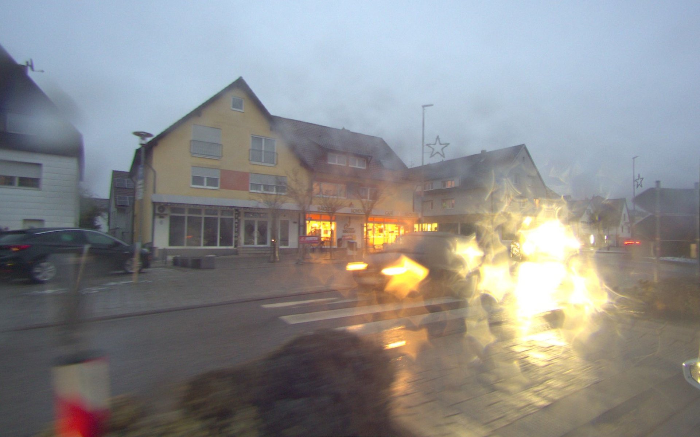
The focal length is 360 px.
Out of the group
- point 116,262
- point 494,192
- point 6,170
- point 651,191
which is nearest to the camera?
point 651,191

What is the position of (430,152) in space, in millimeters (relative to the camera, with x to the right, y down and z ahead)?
(4377, -3736, 20154)

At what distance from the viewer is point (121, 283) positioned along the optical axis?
8.43 metres

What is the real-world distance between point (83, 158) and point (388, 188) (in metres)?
23.7

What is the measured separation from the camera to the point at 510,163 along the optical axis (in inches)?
1756

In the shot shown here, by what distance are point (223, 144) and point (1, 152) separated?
1212 centimetres

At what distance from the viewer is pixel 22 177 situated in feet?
69.5

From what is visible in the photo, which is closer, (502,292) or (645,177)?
(645,177)

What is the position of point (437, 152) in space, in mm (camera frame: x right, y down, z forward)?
(4723, -3703, 19961)

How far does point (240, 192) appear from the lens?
26708 millimetres

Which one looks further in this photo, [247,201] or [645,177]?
[247,201]

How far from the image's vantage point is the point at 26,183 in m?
21.1

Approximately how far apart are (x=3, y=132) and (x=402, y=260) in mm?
24928

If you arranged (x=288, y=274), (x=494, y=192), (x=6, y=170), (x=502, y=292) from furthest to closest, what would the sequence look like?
(x=494, y=192) > (x=6, y=170) > (x=288, y=274) > (x=502, y=292)

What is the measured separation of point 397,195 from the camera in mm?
35335

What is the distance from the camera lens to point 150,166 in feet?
77.2

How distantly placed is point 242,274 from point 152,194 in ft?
50.7

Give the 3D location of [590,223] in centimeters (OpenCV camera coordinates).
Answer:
(4239, 37, 6409)

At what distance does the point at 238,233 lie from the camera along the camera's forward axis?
2722 cm

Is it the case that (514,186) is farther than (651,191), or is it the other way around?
(514,186)

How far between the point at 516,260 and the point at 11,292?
54.2 ft

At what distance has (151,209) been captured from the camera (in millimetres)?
23450

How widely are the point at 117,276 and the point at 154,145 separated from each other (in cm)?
1678
